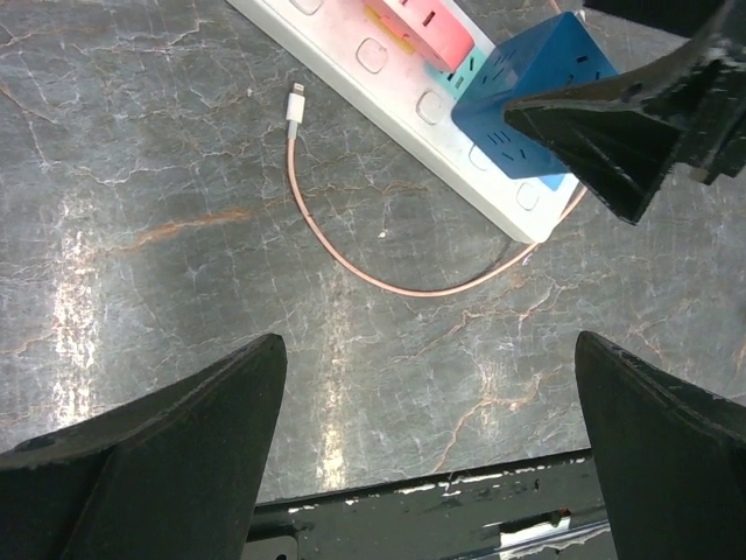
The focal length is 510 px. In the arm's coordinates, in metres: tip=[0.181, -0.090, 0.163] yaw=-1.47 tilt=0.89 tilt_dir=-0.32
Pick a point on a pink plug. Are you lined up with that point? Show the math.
Pink plug: pixel (414, 26)
Going straight down, the gripper lands at: (304, 291)
Gap right in the image ~ 0.032 m
Gap up in the image ~ 0.122 m
Image right, in the arm's axes = (cos(yaw), sin(yaw)) = (cos(-1.47), sin(-1.47)) = (0.101, -0.995)
Image up, in the arm's axes = (-sin(yaw), cos(yaw)) = (0.995, 0.101)
Move = gap right * image right + gap up * image up = 0.032 * (0.101, -0.995) + 0.122 * (0.995, 0.101) = (0.125, -0.020) m
Goal = tip + move = (0.181, -0.090) + (0.125, -0.020) = (0.306, -0.110) m
Length of the move = sqrt(0.125**2 + (-0.020)**2) = 0.127 m
Lined up (within 0.02 m)? 0.127 >= 0.02, so no
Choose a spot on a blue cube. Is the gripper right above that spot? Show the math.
Blue cube: pixel (551, 57)
Going straight down, the gripper lands at: (304, 291)
Gap right in the image ~ 0.102 m
Gap up in the image ~ 0.117 m
Image right, in the arm's axes = (cos(yaw), sin(yaw)) = (cos(-1.47), sin(-1.47)) = (0.101, -0.995)
Image up, in the arm's axes = (-sin(yaw), cos(yaw)) = (0.995, 0.101)
Move = gap right * image right + gap up * image up = 0.102 * (0.101, -0.995) + 0.117 * (0.995, 0.101) = (0.127, -0.090) m
Goal = tip + move = (0.181, -0.090) + (0.127, -0.090) = (0.308, -0.180) m
Length of the move = sqrt(0.127**2 + (-0.090)**2) = 0.156 m
Lined up (within 0.02 m)? 0.156 >= 0.02, so no
